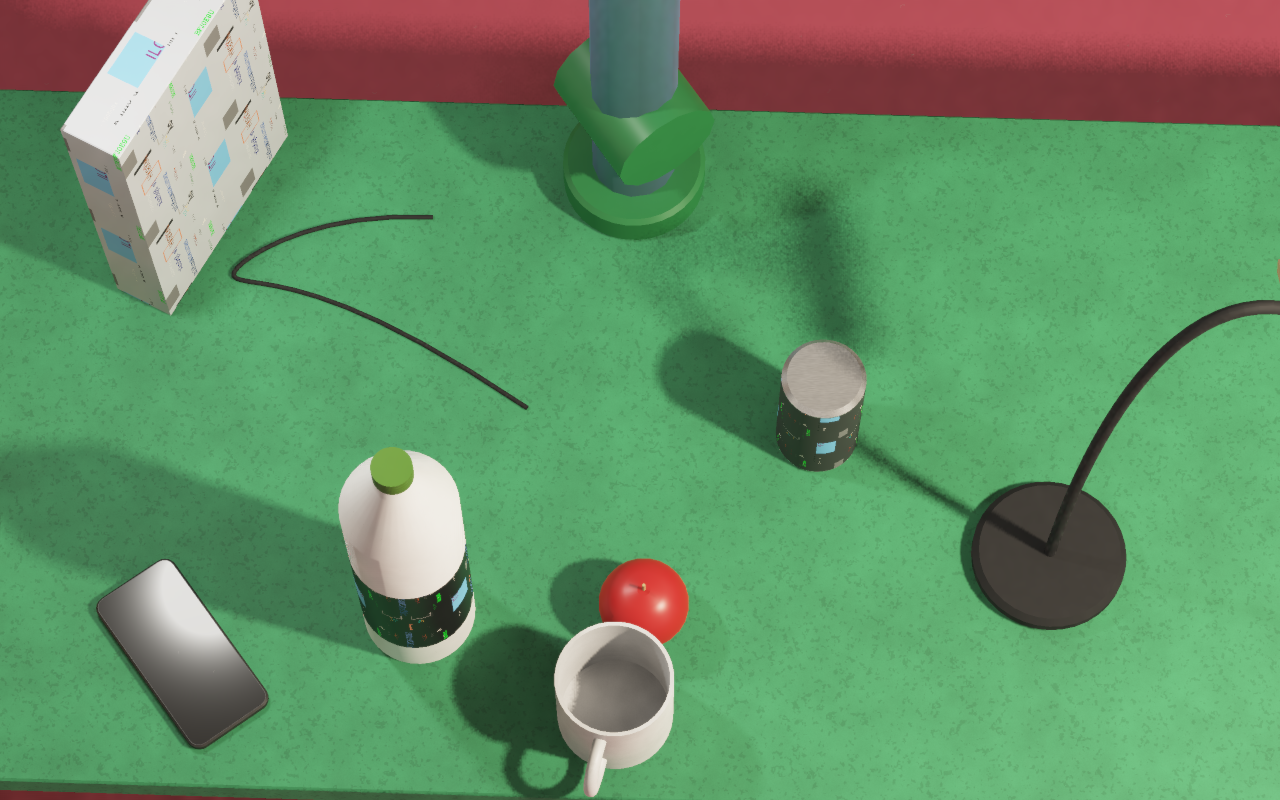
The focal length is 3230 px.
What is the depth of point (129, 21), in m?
3.544
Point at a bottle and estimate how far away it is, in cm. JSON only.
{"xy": [408, 555], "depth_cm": 231.7}
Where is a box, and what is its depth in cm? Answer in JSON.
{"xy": [175, 139], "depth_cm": 247.7}
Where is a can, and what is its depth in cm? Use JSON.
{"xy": [820, 405], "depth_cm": 248.8}
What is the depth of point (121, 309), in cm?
265.3
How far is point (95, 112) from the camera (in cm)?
240.2
